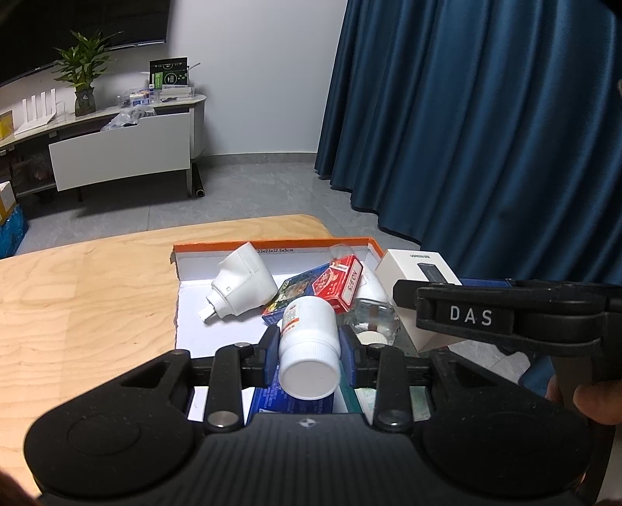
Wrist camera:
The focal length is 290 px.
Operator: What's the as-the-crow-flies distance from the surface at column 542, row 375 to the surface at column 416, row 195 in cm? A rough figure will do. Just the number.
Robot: 81
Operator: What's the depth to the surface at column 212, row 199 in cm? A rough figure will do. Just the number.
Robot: 125
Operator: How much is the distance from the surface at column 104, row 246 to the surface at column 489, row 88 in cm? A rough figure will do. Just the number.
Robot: 103
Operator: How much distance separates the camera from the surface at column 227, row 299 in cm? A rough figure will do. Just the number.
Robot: 25
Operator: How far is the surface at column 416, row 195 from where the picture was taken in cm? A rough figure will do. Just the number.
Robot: 109
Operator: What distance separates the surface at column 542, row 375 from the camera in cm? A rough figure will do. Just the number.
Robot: 60
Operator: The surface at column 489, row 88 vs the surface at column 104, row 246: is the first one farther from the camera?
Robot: Yep
